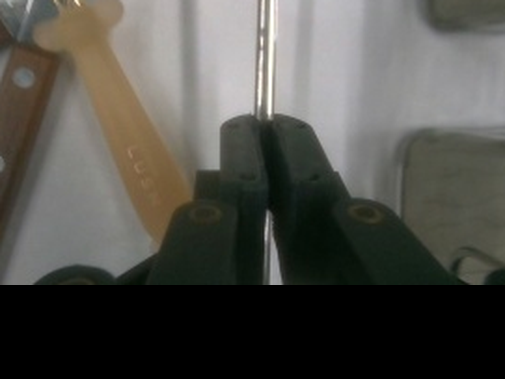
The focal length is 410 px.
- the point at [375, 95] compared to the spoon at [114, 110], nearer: The spoon at [114, 110].
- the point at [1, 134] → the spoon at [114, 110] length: 0.03 metres.
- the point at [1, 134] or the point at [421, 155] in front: The point at [1, 134].
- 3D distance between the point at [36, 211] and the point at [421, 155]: 0.14 metres.
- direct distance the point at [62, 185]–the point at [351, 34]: 0.12 metres.
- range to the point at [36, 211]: 0.13 metres.
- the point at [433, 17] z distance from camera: 0.15 metres.
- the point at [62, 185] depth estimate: 0.13 metres.
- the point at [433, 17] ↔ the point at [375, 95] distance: 0.04 metres.
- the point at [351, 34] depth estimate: 0.15 metres.
